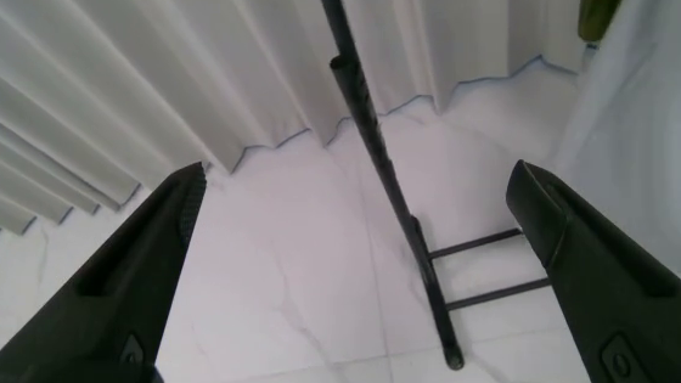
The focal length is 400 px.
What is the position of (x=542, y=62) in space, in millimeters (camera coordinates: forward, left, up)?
(1342, -687, 438)

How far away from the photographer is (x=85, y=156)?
1377 mm

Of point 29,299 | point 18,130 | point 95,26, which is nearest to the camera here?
point 95,26

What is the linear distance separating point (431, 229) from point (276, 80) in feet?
2.21

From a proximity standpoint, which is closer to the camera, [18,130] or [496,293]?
[496,293]

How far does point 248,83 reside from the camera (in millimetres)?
1265

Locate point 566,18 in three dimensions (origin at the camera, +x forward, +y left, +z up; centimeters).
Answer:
(115.0, -65.8, 50.4)

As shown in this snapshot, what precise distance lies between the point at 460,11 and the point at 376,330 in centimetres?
93.6

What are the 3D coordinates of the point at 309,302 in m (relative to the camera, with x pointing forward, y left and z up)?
(1.143, 0.089, -0.321)

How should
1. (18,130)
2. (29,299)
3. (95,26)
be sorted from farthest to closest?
(29,299) → (18,130) → (95,26)

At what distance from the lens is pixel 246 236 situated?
1.34m

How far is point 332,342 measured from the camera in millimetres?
1062

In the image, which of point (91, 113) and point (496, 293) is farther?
point (91, 113)

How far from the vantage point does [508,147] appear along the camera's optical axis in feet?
4.00

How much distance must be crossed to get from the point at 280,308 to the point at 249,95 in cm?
69.4

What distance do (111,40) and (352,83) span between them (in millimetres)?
901

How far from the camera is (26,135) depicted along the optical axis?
3.984 ft

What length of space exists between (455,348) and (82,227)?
154.9 centimetres

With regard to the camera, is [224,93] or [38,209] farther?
[38,209]

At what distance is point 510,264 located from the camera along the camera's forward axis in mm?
1035

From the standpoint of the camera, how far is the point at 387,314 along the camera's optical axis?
1057mm

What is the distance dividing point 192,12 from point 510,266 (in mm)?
1074

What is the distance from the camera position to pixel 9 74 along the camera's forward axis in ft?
3.47
